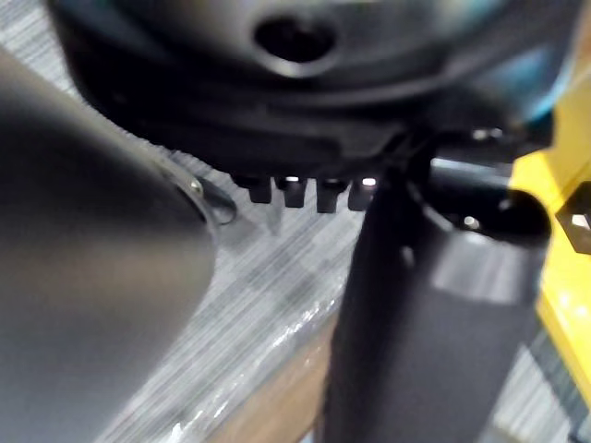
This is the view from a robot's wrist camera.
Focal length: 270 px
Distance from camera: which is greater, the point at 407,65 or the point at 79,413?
point at 79,413
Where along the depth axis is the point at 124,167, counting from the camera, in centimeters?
6.0
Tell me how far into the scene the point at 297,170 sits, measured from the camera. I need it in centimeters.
6.8
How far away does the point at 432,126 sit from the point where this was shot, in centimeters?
4.8
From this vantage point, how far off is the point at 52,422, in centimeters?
6.0
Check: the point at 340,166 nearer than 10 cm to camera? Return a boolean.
true
